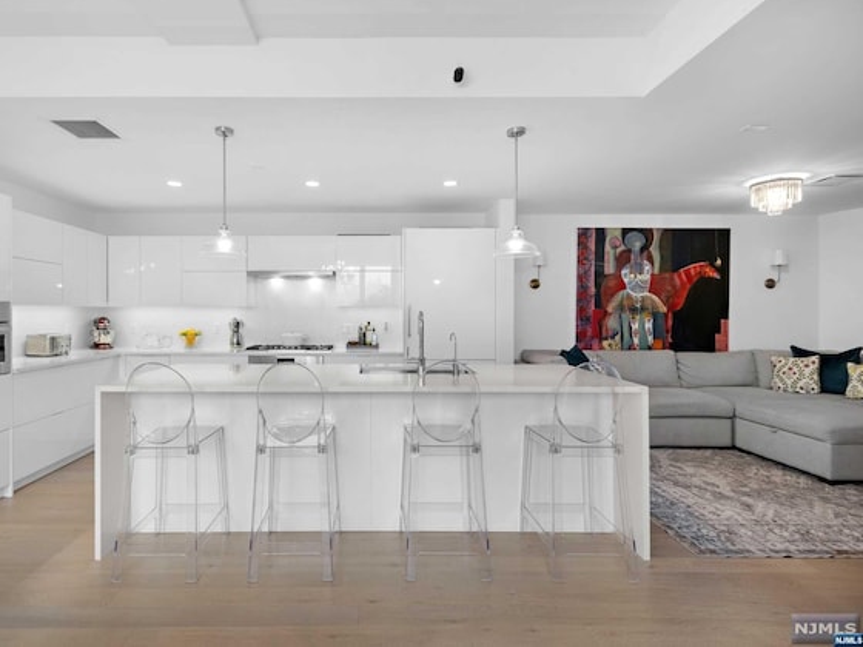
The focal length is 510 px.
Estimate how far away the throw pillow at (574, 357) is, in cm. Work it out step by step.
Endpoints: (559, 353), (589, 360)
Physical size ≈ 27.9 cm
Size in pixels = √((589 − 559)² + (360 − 353)²) = 31 px
Depth = focal length × physical size ÷ size in pixels = 510 × 27.9 ÷ 31 = 459.0 cm
